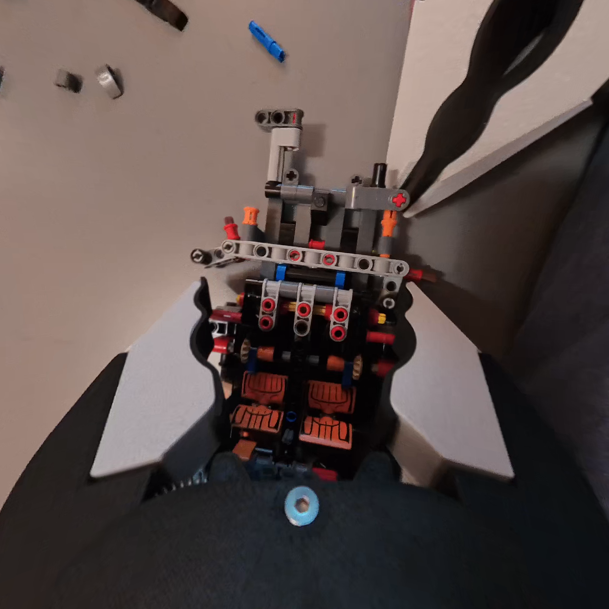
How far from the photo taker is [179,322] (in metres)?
0.10

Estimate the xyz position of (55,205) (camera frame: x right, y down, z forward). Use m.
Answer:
(-0.152, -0.060, 0.174)

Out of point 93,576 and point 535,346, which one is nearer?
point 93,576

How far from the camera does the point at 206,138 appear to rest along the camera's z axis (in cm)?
16.3

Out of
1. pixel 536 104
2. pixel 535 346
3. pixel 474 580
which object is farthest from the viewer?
pixel 535 346

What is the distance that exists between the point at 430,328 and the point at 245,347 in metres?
0.08

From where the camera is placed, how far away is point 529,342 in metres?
0.12

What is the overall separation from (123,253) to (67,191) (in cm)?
5.2

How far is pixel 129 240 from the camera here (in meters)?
0.17

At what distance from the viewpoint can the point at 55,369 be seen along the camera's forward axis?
0.18 metres

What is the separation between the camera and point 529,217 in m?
0.15

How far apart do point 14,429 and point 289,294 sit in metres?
0.20

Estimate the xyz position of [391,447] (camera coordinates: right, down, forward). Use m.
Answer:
(0.022, 0.036, 0.072)

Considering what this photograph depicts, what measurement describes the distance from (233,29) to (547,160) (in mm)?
181

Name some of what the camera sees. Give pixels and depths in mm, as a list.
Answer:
- partly built lego model (306, 317): 128 mm

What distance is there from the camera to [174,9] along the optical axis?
157 mm

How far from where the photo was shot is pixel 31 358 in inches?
7.07

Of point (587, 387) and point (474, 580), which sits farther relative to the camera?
point (587, 387)
